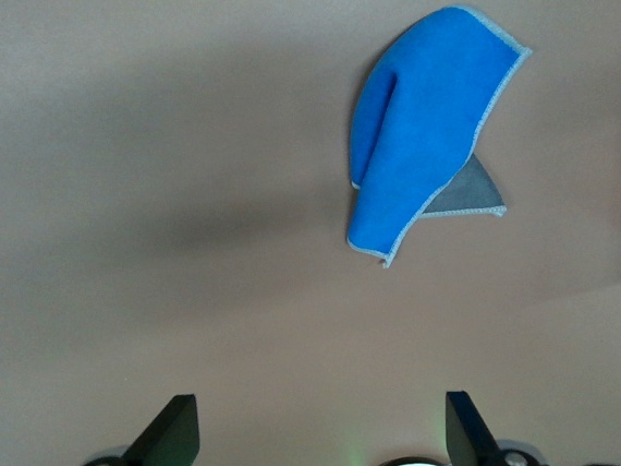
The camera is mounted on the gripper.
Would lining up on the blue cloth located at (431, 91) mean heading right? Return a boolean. true
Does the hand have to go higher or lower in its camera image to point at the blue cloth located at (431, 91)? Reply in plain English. Up, toward the blue cloth located at (431, 91).
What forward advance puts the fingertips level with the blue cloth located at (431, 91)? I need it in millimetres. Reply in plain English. It's 183 millimetres.
